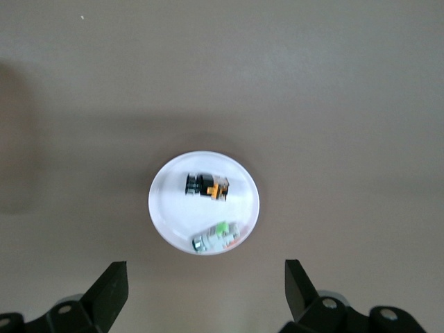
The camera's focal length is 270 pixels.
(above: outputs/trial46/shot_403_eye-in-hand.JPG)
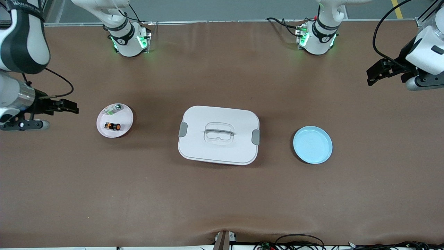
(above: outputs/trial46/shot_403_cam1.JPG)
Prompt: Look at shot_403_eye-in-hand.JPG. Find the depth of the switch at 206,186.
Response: 414 mm.

